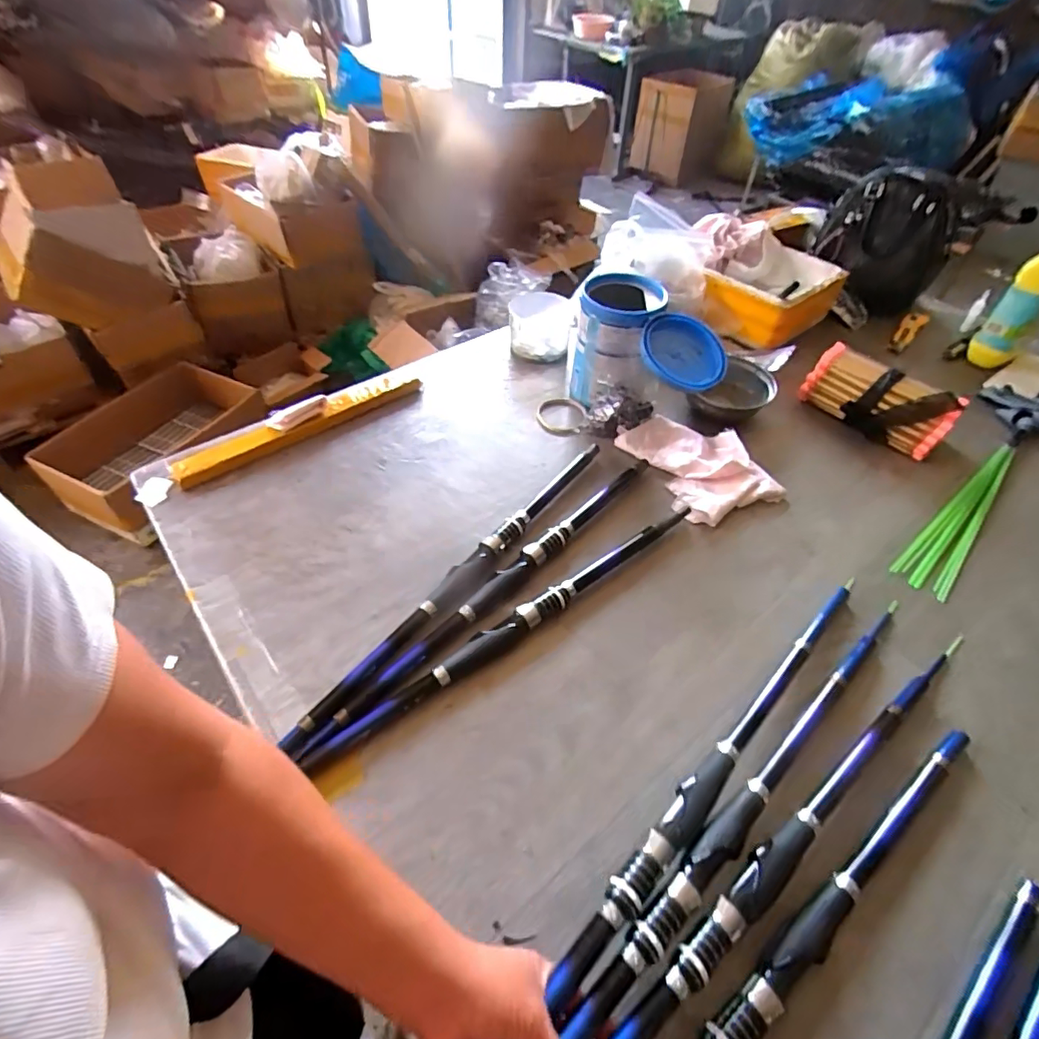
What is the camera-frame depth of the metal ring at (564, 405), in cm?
88.4
